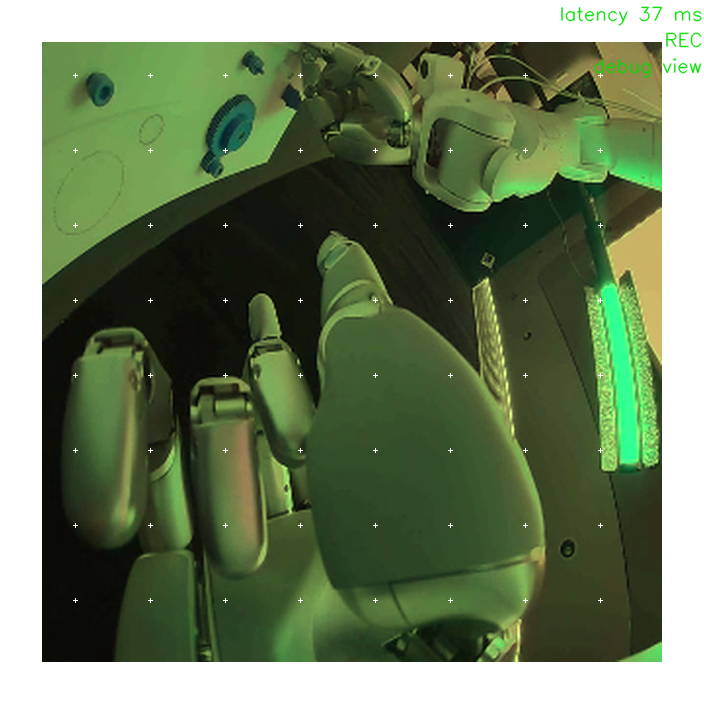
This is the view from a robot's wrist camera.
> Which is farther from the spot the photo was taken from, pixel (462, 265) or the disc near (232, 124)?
Pixel (462, 265) is more distant.
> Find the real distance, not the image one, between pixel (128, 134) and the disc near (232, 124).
About 0.12m.
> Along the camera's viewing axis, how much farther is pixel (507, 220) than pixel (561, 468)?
Depth difference is 1.22m.
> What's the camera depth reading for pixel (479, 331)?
Maybe 2.36m.
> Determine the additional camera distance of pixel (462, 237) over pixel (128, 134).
2.51m more distance.
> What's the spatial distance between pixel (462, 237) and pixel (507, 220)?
About 0.52m, straight-line.
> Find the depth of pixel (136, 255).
0.25m from the camera.
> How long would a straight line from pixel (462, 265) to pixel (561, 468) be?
Best guess: 2.04m.
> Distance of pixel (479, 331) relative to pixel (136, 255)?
Around 2.59m.
